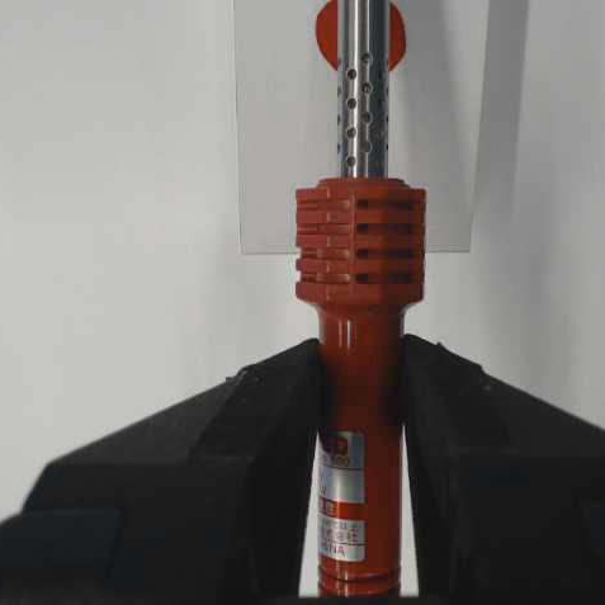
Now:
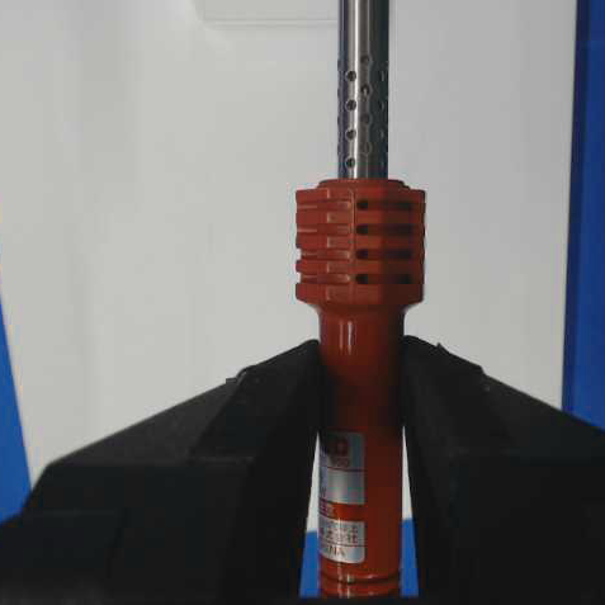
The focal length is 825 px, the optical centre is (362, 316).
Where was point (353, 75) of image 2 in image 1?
moved
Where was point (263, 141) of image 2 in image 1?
hidden
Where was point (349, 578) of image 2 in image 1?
moved
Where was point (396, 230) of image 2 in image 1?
moved
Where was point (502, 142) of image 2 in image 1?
out of view
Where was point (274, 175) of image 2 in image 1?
hidden
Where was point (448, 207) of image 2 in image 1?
hidden
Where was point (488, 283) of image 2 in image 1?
hidden
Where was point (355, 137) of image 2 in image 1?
moved
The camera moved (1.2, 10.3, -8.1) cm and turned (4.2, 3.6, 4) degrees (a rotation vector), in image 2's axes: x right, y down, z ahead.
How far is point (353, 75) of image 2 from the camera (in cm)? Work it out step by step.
In image 1: it moved, so can't triangulate
Depth ≈ 15.2 cm
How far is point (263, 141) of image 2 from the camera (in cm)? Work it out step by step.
In image 1: hidden, so can't triangulate
Depth ≈ 30.6 cm
